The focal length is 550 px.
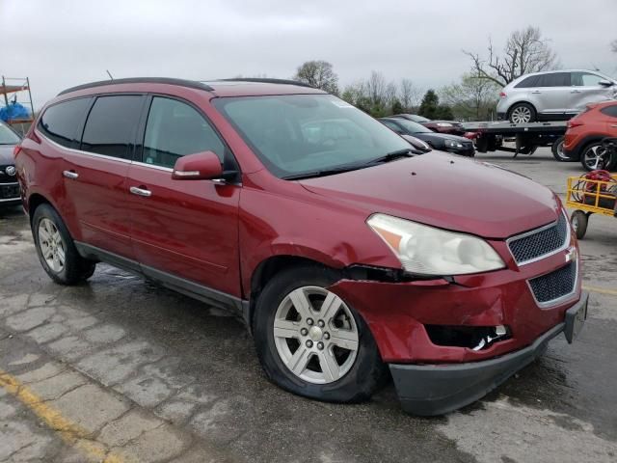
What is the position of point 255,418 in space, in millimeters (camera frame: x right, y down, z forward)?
(-277, 983, 2916)

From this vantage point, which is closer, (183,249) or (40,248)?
(183,249)

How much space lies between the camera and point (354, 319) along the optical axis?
2.77 meters

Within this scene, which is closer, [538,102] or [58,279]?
[58,279]

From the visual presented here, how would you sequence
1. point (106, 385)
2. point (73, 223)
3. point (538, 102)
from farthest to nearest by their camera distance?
point (538, 102) > point (73, 223) > point (106, 385)

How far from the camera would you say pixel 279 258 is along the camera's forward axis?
3.03 metres

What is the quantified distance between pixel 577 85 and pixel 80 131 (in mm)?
15168

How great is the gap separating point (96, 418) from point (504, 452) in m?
2.08

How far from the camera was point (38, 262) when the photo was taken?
6.17 metres

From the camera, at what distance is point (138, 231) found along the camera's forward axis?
12.9 ft

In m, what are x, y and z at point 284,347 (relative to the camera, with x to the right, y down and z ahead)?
(-0.13, 0.65, 3.11)

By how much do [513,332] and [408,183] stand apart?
0.94 meters

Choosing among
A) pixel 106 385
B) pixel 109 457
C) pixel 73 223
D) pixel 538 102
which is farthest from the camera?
pixel 538 102

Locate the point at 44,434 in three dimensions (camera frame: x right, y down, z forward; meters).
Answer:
(-1.35, 1.04, 2.84)

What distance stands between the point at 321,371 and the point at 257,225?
885 mm

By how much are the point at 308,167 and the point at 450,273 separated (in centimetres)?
116

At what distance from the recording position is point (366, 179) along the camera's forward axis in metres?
3.06

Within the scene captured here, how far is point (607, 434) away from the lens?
2.67 metres

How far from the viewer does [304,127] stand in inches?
145

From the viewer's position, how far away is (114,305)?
470cm

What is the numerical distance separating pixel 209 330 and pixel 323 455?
5.73ft

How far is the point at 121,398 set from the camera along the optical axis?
124 inches
